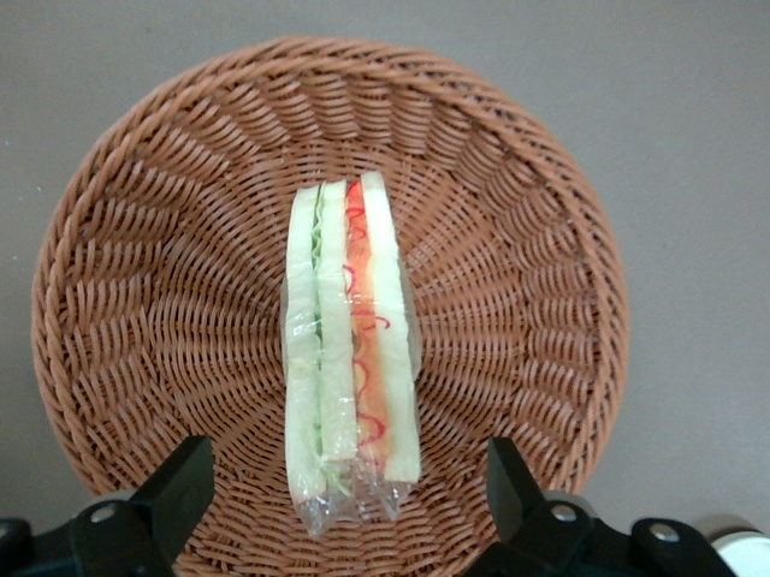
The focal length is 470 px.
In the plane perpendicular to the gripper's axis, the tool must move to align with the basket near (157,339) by 4.8 inches left and 0.3 inches up.
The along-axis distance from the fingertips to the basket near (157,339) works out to 4.3 inches.
